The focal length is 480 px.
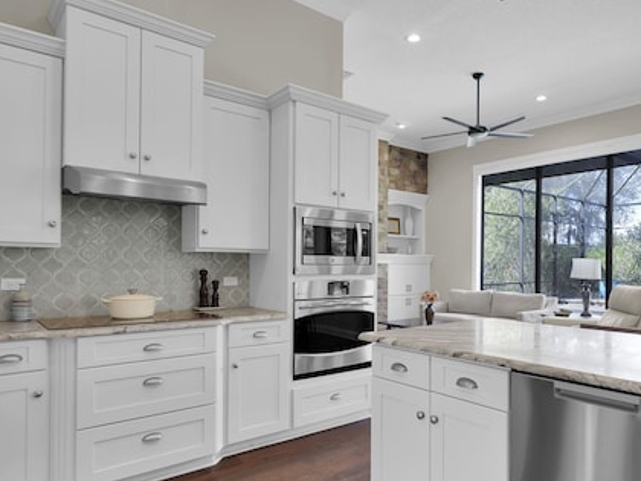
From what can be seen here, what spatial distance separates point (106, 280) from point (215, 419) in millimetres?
1110

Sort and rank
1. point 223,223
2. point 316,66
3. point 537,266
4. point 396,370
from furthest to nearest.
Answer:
point 537,266 → point 316,66 → point 223,223 → point 396,370

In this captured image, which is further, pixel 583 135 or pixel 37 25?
pixel 583 135

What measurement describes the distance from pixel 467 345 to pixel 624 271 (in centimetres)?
523

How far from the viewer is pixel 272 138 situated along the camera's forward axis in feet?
11.6

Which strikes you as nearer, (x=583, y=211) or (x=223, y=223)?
(x=223, y=223)

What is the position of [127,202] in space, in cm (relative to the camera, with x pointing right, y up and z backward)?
(-122, 24, -324)

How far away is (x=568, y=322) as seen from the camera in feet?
16.8

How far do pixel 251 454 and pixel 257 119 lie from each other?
7.46 feet

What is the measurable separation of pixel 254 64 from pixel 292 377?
2.36m

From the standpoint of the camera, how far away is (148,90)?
2.96m

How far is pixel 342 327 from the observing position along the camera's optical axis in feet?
11.6

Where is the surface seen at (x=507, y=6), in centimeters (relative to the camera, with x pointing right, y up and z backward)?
(153, 189, -383)

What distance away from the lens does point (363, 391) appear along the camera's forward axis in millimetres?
3630

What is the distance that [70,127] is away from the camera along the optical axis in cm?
272

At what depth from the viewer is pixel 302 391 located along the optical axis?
330 centimetres

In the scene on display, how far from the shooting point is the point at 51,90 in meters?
2.78

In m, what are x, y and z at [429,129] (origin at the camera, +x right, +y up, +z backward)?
(1.73, 1.73, -7.41)

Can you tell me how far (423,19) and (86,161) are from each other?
2.92 meters

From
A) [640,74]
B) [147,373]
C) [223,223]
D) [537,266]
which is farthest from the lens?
[537,266]

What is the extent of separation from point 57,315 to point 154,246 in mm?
690

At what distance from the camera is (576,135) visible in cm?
625

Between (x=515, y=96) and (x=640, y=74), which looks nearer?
(x=640, y=74)
